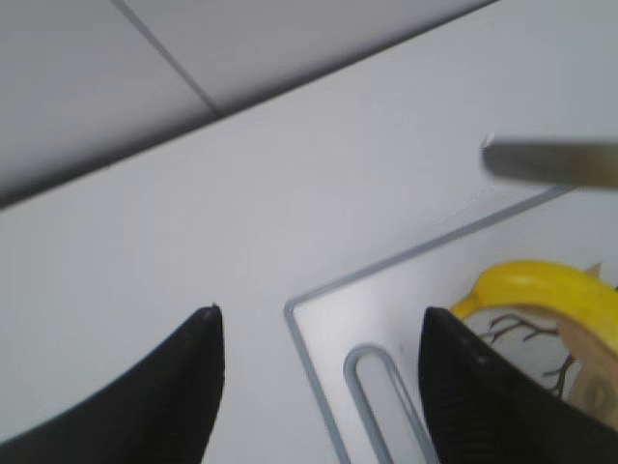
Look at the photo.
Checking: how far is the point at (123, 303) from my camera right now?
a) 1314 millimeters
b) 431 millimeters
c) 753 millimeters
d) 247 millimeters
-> b
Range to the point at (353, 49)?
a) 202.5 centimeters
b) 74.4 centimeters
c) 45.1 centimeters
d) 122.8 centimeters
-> c
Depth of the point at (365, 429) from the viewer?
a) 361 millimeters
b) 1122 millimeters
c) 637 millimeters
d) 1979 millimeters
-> a
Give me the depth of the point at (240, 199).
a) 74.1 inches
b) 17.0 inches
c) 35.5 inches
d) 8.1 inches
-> b
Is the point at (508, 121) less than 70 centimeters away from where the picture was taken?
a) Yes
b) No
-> a
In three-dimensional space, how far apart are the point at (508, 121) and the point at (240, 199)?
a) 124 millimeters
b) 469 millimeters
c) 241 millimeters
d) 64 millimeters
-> c
